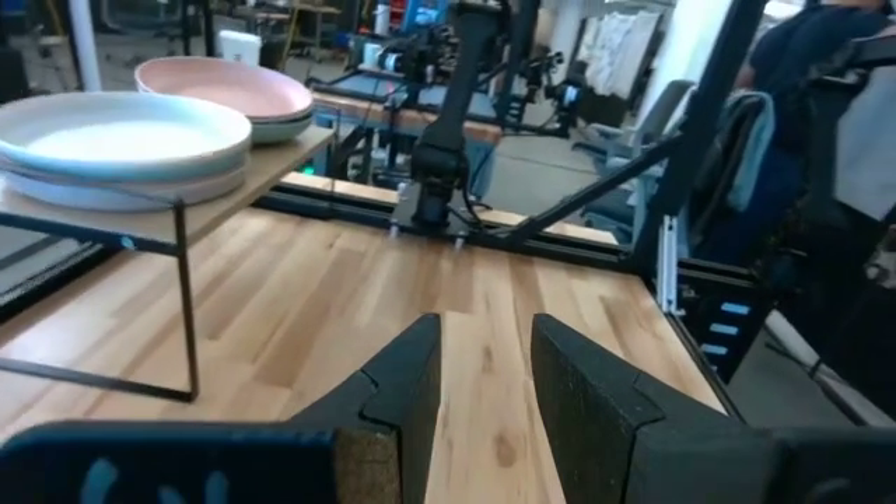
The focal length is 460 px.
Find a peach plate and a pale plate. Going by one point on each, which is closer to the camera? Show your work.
Peach plate: at (262, 93), depth ≈ 59.8 cm
Pale plate: at (122, 137), depth ≈ 40.7 cm
Depths: 40.7 < 59.8
Closer to the camera: pale plate
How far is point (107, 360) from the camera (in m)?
0.404
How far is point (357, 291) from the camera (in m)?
0.576
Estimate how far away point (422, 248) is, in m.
0.720
